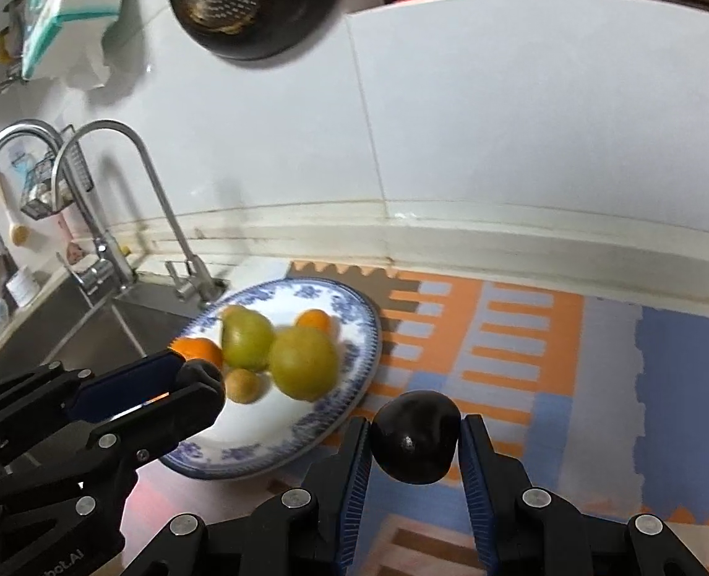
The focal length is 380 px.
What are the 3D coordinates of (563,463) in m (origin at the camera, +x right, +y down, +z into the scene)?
(0.114, 0.098, 0.173)

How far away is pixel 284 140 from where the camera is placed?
378 mm

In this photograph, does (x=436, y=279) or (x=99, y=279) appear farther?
(x=99, y=279)

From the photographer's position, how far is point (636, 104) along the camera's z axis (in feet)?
0.647

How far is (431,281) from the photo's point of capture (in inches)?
13.12

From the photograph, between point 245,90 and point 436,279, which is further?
point 245,90

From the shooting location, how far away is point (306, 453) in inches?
8.91

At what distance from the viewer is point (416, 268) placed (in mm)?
370

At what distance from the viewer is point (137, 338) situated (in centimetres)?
45.1

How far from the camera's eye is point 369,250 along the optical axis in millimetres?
394

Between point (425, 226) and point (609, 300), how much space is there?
6.93 inches

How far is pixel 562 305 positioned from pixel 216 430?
0.284 m

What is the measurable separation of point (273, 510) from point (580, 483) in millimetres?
174

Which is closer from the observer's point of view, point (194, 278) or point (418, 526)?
point (418, 526)

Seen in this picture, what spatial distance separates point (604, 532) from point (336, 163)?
36.4 centimetres

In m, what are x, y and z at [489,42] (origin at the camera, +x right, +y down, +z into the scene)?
(0.091, -0.187, 0.230)

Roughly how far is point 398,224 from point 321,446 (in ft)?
0.715

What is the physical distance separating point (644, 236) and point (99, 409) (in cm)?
37.5

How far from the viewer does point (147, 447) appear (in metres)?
0.109

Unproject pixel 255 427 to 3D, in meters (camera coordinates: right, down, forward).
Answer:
(-0.072, 0.096, 0.252)

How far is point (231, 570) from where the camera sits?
0.063 meters

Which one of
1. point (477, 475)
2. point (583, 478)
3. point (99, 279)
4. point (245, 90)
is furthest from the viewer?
point (99, 279)

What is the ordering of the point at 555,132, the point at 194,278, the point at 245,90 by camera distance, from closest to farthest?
the point at 555,132
the point at 245,90
the point at 194,278
